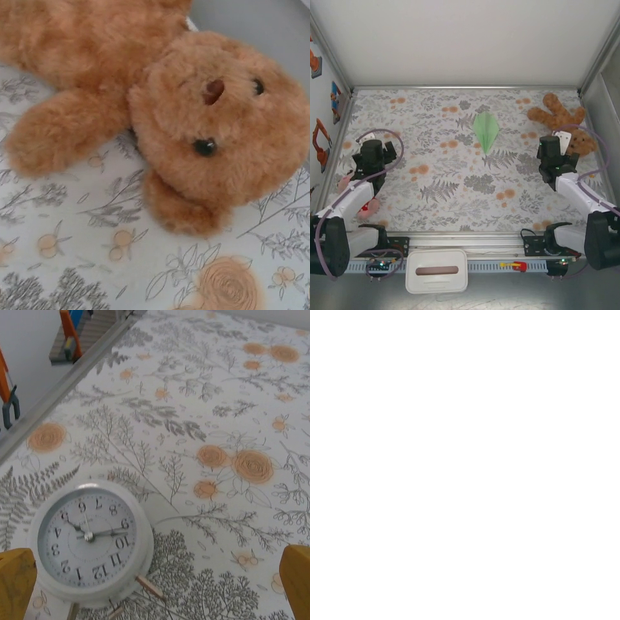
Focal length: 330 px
(1) Where is the brown teddy bear seen at column 219, row 117 left-right relative to the gripper fingers, and how far? Give it in m.
Solution: 0.036 m to the right, approximately.
(2) In the direction the gripper is pointing, how far off is the brown teddy bear seen at column 219, row 117? Give it in m.
Solution: The brown teddy bear seen at column 219, row 117: 0.106 m.
